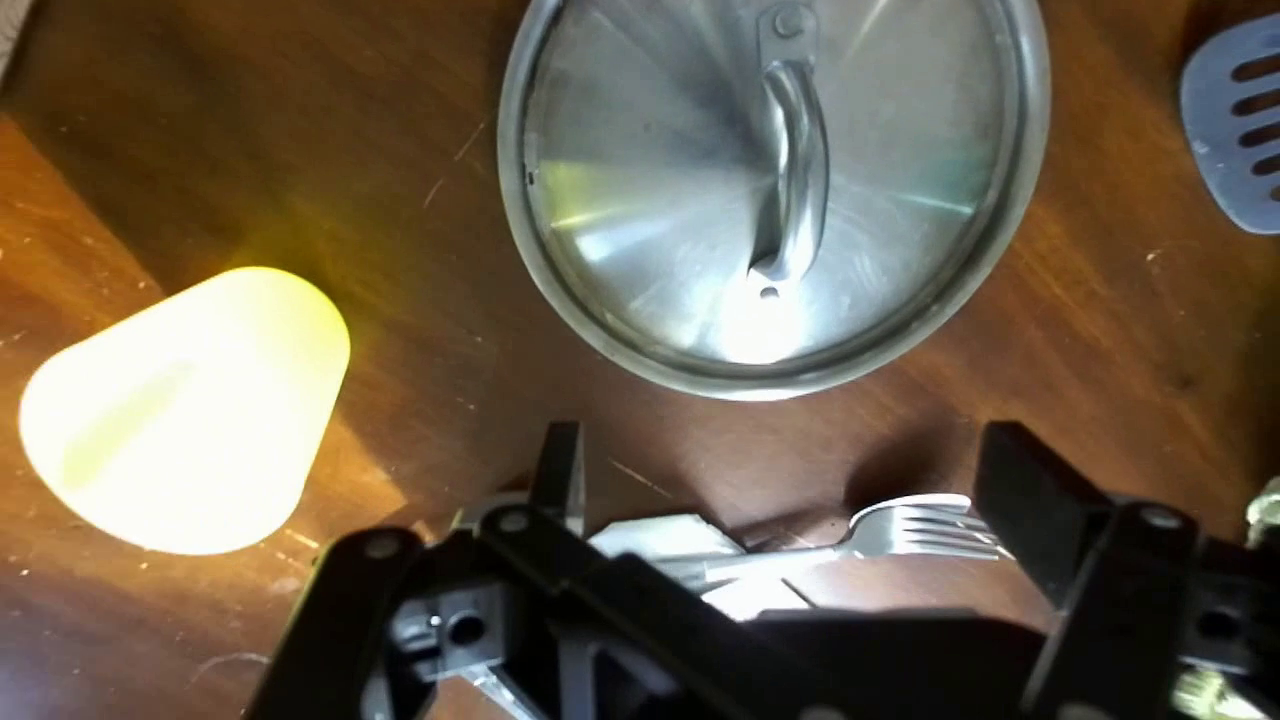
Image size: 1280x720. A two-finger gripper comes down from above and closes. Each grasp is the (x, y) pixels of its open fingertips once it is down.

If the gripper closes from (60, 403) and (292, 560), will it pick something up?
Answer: No

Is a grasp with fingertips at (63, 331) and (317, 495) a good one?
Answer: Yes

